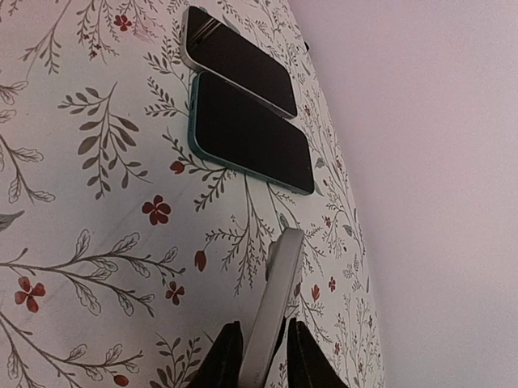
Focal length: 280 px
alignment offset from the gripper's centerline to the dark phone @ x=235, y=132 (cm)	2 left; 4 up
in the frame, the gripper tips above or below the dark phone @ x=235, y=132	below
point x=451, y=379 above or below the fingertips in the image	below
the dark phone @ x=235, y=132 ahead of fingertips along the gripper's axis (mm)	135
